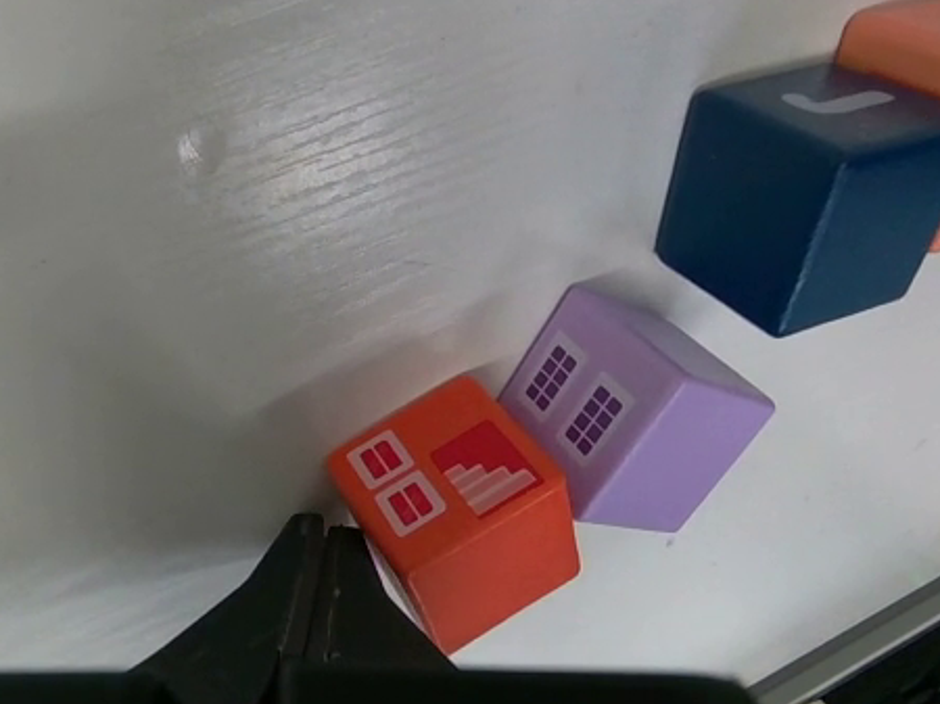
Counting objects from the left edge of the photo, would the red-orange block located at <448, 485> be counted before the purple block located at <652, 418>?
1) no
2) yes
=> 2
Suppose a tracker confused the two and placed the purple block located at <652, 418> at the red-orange block located at <448, 485>'s location. In the image, is its error toward the right or left?
1) right
2) left
=> 2
